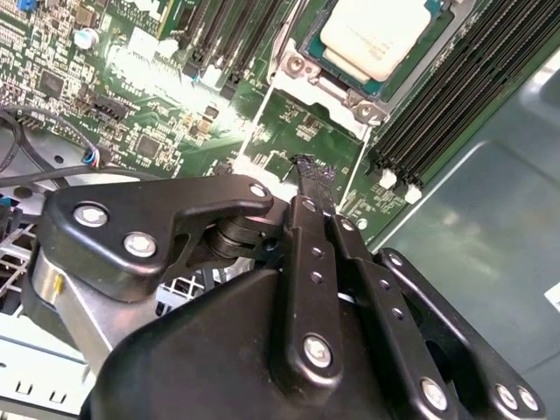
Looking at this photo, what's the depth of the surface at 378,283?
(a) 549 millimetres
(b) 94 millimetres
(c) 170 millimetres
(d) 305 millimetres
b
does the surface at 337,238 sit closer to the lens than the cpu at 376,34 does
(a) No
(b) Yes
b
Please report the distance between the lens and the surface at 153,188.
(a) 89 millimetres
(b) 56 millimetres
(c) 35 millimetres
a
